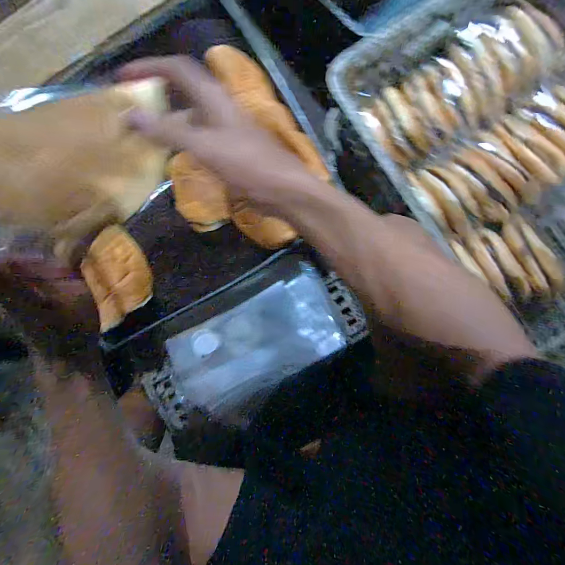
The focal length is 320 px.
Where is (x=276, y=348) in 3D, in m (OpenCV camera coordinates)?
(-0.010, 0.108, 0.527)

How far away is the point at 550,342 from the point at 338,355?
398 mm

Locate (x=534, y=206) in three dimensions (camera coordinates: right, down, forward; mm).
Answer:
(440, -132, 562)

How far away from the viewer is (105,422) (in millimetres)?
462

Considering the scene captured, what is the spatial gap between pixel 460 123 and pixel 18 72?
0.796 metres

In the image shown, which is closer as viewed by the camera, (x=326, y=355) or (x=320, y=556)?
(x=320, y=556)

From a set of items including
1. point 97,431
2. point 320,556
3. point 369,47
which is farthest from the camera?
point 369,47

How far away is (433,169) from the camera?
570mm

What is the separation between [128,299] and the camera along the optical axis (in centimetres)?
51.6

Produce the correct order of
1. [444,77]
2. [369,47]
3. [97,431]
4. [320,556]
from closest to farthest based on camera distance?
[320,556] < [97,431] < [369,47] < [444,77]

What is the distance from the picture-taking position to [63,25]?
59.8cm

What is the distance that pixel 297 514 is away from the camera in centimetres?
43.3

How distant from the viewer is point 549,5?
1.742ft

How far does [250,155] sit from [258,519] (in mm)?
456

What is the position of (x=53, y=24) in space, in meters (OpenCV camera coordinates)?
(-0.425, -0.479, 0.598)

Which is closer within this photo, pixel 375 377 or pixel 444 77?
pixel 375 377

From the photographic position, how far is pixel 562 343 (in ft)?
1.855

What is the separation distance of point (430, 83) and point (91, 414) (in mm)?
763

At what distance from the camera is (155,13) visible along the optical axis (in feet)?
1.736

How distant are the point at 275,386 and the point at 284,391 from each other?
17 millimetres

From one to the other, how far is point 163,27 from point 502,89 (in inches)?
23.39

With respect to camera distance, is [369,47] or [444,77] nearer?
[369,47]

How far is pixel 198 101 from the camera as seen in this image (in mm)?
245
